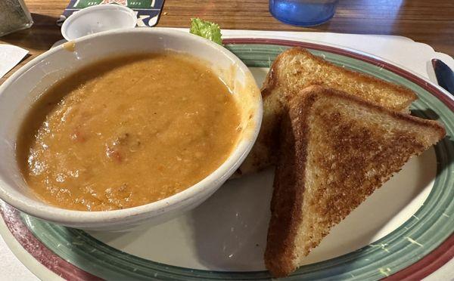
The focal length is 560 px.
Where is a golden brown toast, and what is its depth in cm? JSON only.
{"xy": [333, 166], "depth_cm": 33.4}
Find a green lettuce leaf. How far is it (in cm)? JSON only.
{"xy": [206, 30], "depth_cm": 42.7}
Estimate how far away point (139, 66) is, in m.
0.373
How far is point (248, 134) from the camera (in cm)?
31.5
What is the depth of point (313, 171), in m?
0.330
